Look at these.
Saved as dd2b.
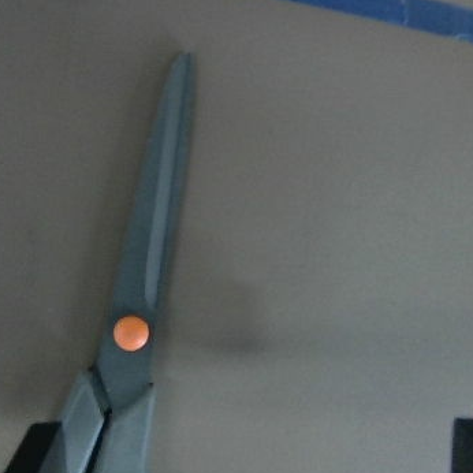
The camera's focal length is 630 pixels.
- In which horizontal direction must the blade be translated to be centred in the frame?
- right
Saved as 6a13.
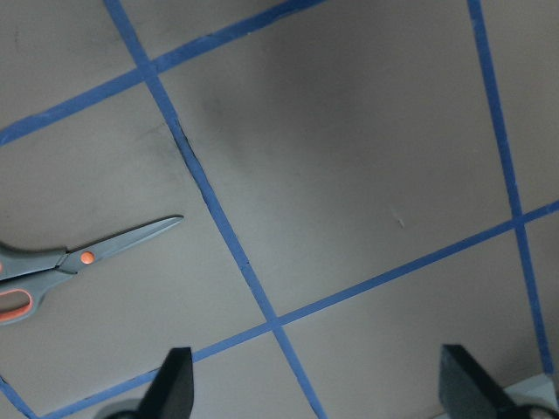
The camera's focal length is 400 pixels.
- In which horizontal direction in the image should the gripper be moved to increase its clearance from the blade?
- right
